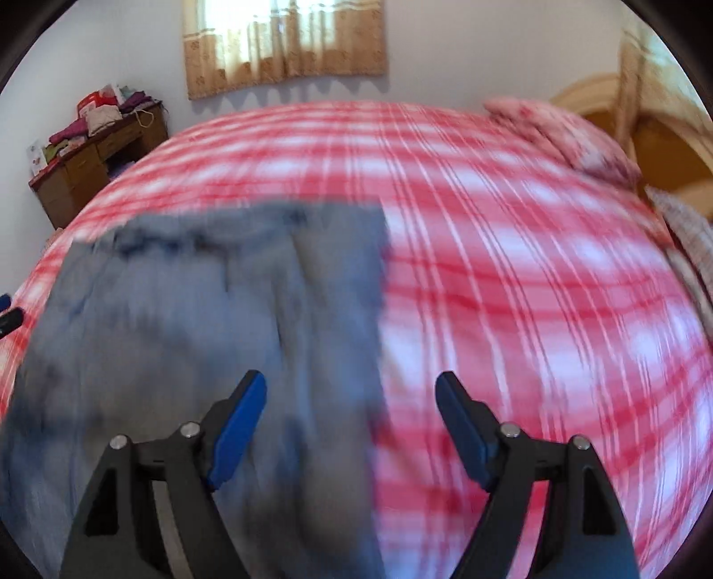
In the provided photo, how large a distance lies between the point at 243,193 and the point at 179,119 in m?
2.125

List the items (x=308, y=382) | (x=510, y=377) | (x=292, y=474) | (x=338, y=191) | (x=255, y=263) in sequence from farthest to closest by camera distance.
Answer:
(x=338, y=191) → (x=255, y=263) → (x=510, y=377) → (x=308, y=382) → (x=292, y=474)

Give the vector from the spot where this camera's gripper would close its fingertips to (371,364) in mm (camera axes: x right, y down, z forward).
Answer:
(13, 0, 27)

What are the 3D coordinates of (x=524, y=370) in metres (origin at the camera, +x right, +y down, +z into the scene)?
(0.131, 0.050, 0.167)

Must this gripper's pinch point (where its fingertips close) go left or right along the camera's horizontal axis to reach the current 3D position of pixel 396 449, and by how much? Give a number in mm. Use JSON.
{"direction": "right", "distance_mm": 27}

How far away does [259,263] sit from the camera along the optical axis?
20.2 centimetres

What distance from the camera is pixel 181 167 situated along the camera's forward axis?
0.484 meters

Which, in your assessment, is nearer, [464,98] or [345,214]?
[345,214]

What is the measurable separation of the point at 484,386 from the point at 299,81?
2.019 m

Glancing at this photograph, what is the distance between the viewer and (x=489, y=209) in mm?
310

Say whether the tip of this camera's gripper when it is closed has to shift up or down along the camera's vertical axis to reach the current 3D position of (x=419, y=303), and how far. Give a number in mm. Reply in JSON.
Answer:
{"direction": "up", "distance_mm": 37}

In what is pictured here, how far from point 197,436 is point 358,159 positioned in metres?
0.449

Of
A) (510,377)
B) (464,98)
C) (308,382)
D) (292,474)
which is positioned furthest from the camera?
(464,98)

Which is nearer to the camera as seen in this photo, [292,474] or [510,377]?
[292,474]

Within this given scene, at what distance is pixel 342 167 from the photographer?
0.389 metres

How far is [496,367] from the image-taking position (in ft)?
0.561

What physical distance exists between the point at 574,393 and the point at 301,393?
0.204m

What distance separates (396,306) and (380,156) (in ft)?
1.095

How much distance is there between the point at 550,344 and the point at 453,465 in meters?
0.134

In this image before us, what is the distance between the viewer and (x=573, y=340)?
0.181 m

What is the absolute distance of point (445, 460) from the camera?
5.27 inches

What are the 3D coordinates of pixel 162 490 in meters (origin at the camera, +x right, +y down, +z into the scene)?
(-0.107, 0.109, 0.102)

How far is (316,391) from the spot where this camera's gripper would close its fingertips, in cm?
2.2

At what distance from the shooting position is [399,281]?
0.226 metres

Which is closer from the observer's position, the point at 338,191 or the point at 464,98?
the point at 338,191

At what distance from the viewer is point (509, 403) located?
0.153 metres

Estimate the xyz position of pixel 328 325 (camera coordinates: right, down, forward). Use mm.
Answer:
(-11, 13, 162)
